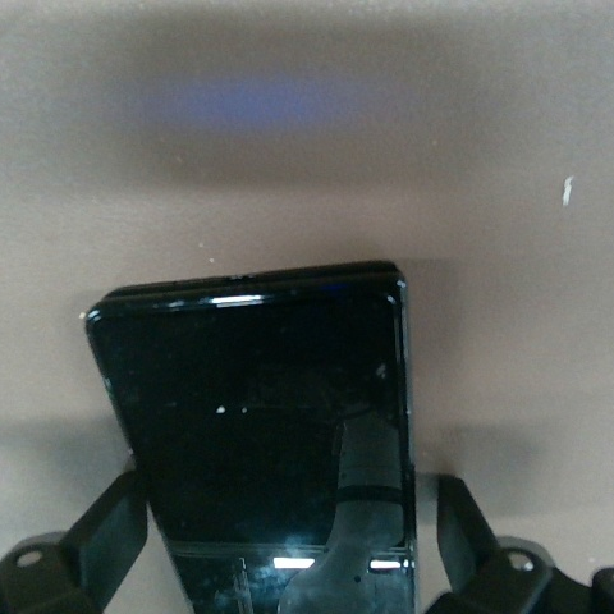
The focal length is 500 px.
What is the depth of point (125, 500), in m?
0.135
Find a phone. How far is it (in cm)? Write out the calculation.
Location: (259, 390)
Edges: (132, 450), (409, 437)
Apparent size = sqrt((409 - 132)^2 + (450 - 437)^2) = 277 px
Physical size: about 7.0 cm
Depth = focal length * physical size / apparent size = 500 * 7.0 / 277 = 12.6 cm
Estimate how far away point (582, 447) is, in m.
0.136
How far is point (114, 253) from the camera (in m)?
0.109
